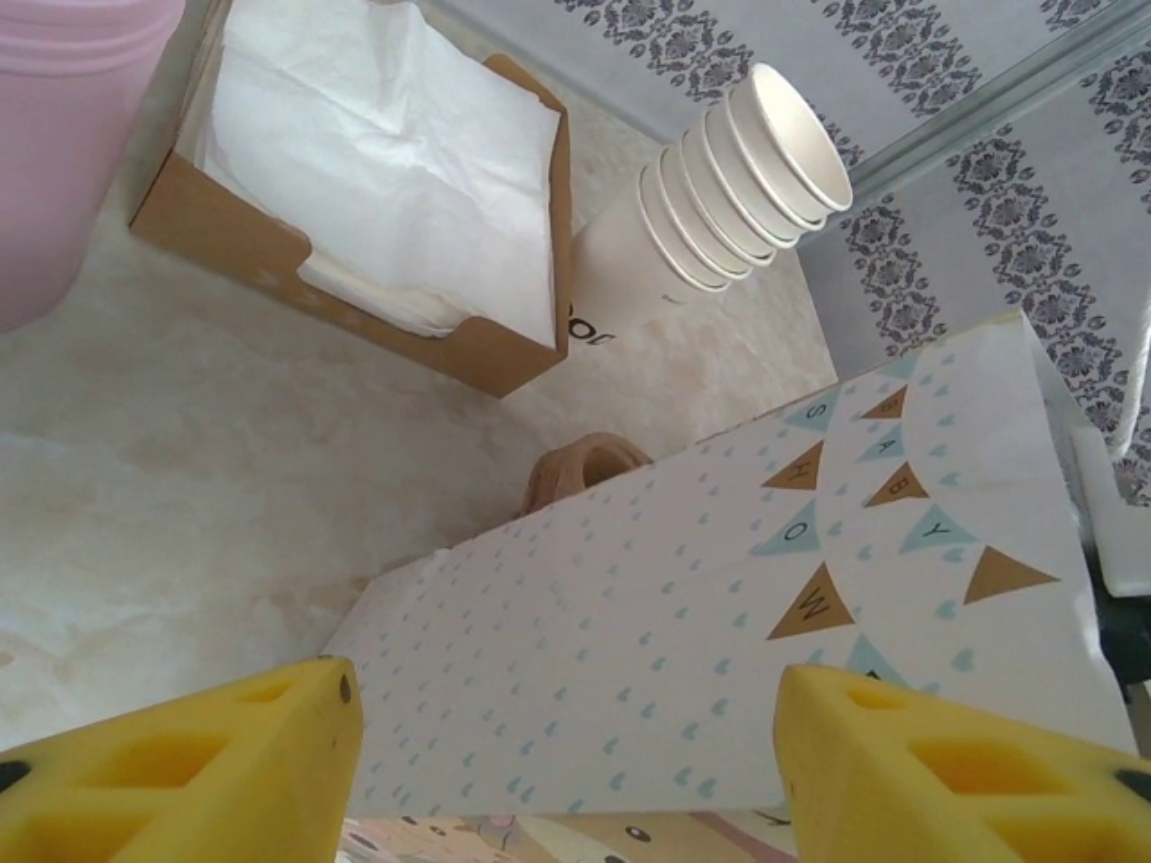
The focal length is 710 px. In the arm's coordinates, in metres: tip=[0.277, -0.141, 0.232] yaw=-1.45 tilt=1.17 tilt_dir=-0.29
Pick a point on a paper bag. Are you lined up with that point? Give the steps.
Paper bag: pixel (720, 612)
Where the gripper would land, going straight down: (111, 789)
Offset right in the picture ≈ 0.049 m
Offset up in the picture ≈ 0.024 m
Picture right, in the arm's axes = (cos(yaw), sin(yaw)) = (cos(-1.45), sin(-1.45)) = (0.121, -0.993)
Picture up, in the arm's axes = (-sin(yaw), cos(yaw)) = (0.993, 0.121)
Move = offset right · picture right + offset up · picture up = 0.049 · (0.121, -0.993) + 0.024 · (0.993, 0.121) = (0.030, -0.046) m
Target = tip + move = (0.277, -0.141) + (0.030, -0.046) = (0.307, -0.187) m
Length of the move = √(0.030² + (-0.046)²) = 0.055 m
Lined up (within 0.02 m)? 0.055 ≥ 0.02, so no
